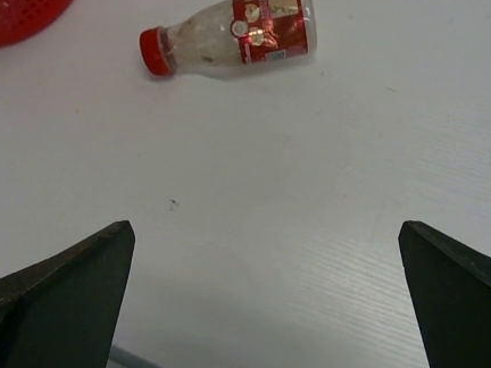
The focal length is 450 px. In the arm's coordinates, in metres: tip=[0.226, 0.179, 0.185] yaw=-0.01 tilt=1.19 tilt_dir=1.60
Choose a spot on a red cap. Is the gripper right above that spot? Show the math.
Red cap: at (155, 59)
Where the gripper would land: (295, 284)
Error right in the image ~ -0.111 m
Error up in the image ~ 0.182 m
Image right, in the arm's axes = (cos(yaw), sin(yaw)) = (cos(-0.01), sin(-0.01)) = (1.000, -0.010)
Image up, in the arm's axes = (-sin(yaw), cos(yaw)) = (0.010, 1.000)
Move = error right * image right + error up * image up = -0.111 * (1.000, -0.010) + 0.182 * (0.010, 1.000) = (-0.109, 0.183) m
New position = tip + move = (0.226, 0.179) + (-0.109, 0.183) = (0.117, 0.362) m
Length of the move = sqrt((-0.109)**2 + 0.183**2) = 0.213 m
Lined up (within 0.02 m)? 0.213 >= 0.02, so no
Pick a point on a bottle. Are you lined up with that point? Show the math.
Bottle: at (258, 27)
Where the gripper would land: (295, 284)
Error right in the image ~ -0.021 m
Error up in the image ~ 0.195 m
Image right, in the arm's axes = (cos(yaw), sin(yaw)) = (cos(-0.01), sin(-0.01)) = (1.000, -0.010)
Image up, in the arm's axes = (-sin(yaw), cos(yaw)) = (0.010, 1.000)
Move = error right * image right + error up * image up = -0.021 * (1.000, -0.010) + 0.195 * (0.010, 1.000) = (-0.019, 0.195) m
New position = tip + move = (0.226, 0.179) + (-0.019, 0.195) = (0.207, 0.374) m
Length of the move = sqrt((-0.019)**2 + 0.195**2) = 0.196 m
Lined up (within 0.02 m)? 0.196 >= 0.02, so no
